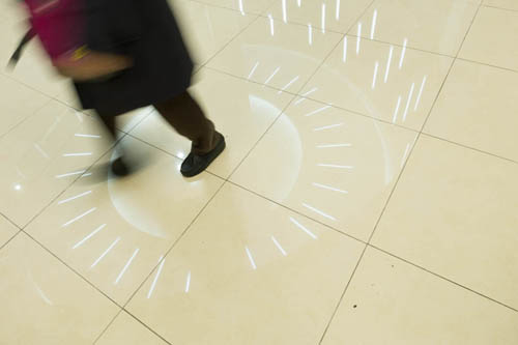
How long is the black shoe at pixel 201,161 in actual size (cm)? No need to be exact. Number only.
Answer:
25
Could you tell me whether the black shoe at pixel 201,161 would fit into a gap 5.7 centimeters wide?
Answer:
No.
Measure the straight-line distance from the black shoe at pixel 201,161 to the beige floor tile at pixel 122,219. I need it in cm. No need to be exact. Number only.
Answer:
45
